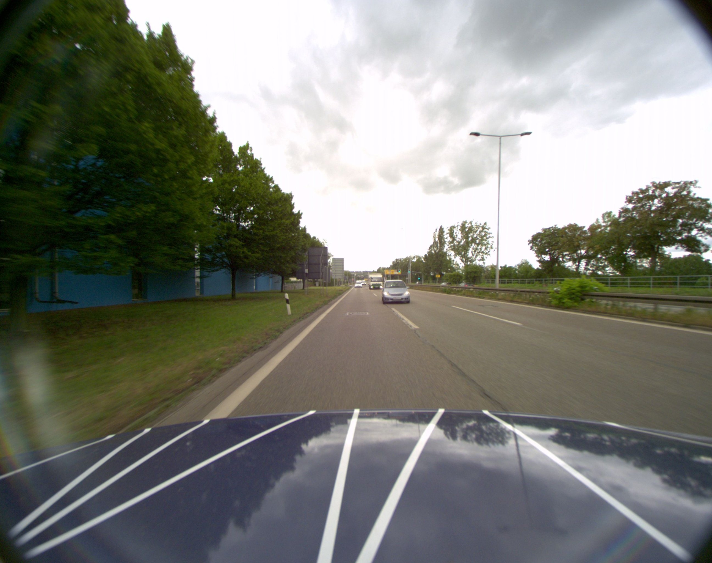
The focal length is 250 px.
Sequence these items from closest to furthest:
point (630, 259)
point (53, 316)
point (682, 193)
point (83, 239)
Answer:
point (83, 239), point (53, 316), point (682, 193), point (630, 259)

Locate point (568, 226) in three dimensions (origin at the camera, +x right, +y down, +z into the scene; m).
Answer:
(32.22, -8.38, 37.94)

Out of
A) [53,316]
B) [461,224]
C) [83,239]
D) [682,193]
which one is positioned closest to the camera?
[83,239]

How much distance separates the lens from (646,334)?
6.59 metres

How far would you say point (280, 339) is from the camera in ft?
25.2

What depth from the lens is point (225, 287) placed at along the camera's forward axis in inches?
1111

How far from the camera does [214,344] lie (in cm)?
664

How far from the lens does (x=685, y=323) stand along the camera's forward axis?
22.7 ft

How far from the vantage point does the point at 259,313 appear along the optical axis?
12879 mm

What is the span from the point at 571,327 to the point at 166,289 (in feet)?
81.0

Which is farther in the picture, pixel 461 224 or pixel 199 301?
pixel 461 224

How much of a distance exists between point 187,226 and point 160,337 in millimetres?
3391

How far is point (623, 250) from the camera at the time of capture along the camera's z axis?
32600mm

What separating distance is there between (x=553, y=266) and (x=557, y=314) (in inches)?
1654

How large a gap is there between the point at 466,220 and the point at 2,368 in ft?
265

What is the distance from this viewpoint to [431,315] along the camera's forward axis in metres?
11.0

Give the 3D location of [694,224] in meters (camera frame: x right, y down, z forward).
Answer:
(34.73, -5.79, 25.59)

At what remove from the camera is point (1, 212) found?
480 centimetres

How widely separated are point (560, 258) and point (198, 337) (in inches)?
2066

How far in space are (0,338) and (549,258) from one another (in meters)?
55.7

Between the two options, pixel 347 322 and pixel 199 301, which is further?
pixel 199 301

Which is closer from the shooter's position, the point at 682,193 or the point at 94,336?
the point at 94,336

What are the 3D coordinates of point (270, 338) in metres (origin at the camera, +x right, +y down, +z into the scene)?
(-2.52, 1.68, 7.33)
